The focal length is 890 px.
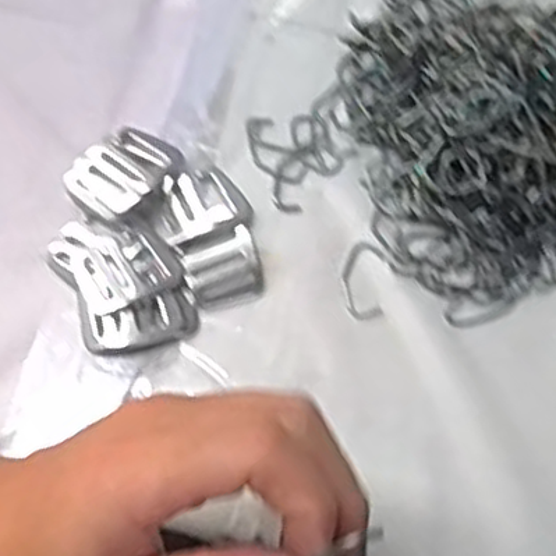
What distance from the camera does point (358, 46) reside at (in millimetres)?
463

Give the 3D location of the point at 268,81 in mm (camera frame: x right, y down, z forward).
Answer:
(-6, -99, 457)

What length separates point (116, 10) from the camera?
0.47 metres

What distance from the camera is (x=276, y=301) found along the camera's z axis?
0.42 metres

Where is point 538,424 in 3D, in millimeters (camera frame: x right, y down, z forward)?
(114, 65, 405)

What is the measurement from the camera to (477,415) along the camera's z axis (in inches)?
16.02

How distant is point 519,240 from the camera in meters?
0.43

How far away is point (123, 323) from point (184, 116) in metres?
0.12

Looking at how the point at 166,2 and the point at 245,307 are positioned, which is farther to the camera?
the point at 166,2

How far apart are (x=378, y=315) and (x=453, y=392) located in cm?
4.8

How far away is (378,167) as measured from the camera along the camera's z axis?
0.44 metres

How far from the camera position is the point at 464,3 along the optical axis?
1.568 feet

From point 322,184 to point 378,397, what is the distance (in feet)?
0.35

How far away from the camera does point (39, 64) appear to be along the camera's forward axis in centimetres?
45.1

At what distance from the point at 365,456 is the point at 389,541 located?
37 mm

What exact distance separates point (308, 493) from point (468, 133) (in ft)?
0.74

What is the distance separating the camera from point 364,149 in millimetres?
443

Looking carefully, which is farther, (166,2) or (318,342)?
(166,2)

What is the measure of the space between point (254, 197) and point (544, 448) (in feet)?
0.57

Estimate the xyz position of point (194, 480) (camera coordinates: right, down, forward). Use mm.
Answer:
(-22, 53, 231)
